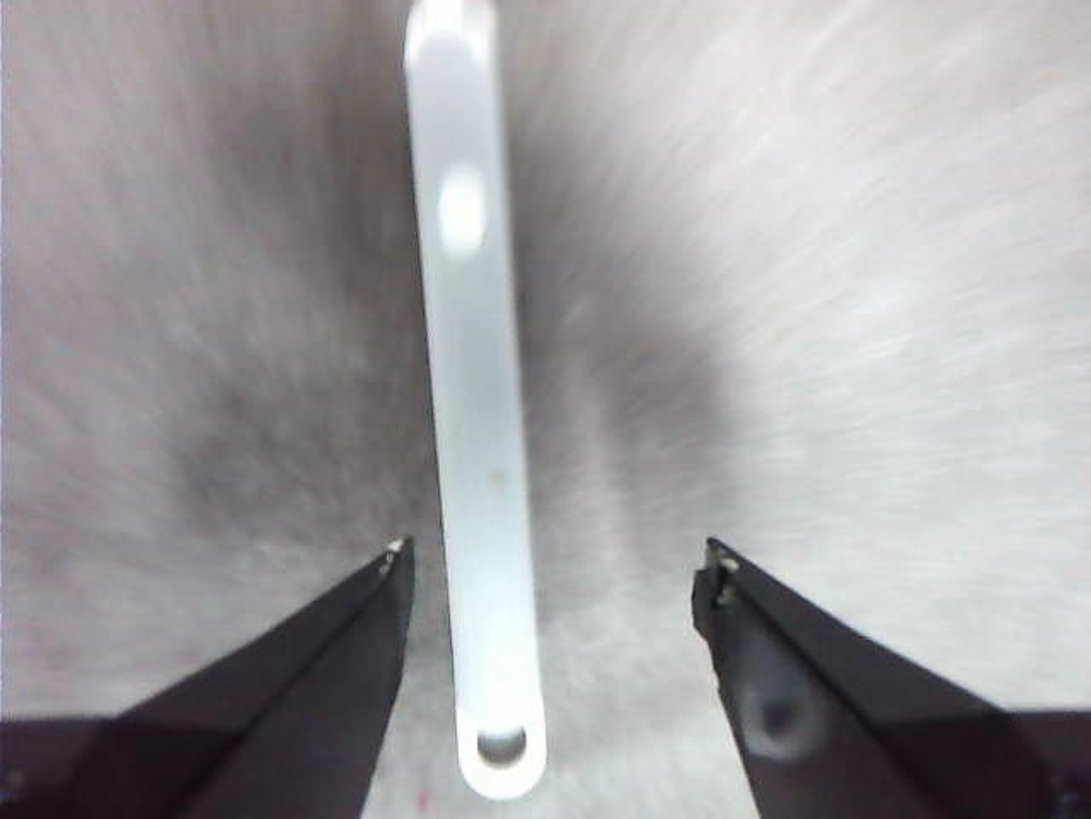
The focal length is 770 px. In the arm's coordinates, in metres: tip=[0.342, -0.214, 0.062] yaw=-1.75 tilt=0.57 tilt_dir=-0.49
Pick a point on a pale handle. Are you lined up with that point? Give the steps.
Pale handle: at (479, 429)
Where the gripper would land: (524, 565)
Error right in the picture ≈ -0.010 m
Error up in the picture ≈ 0.030 m
Picture right, in the arm's axes = (cos(yaw), sin(yaw)) = (cos(-1.75), sin(-1.75)) = (-0.178, -0.984)
Picture up, in the arm's axes = (-sin(yaw), cos(yaw)) = (0.984, -0.178)
Move = error right × picture right + error up × picture up = -0.010 × (-0.178, -0.984) + 0.030 × (0.984, -0.178) = (0.031, 0.005) m
Goal = tip + move = (0.342, -0.214) + (0.031, 0.005) = (0.373, -0.209) m
Length of the move = √(0.031² + 0.005²) = 0.031 m
Lined up (within 0.02 m)? 0.031 ≥ 0.02, so no
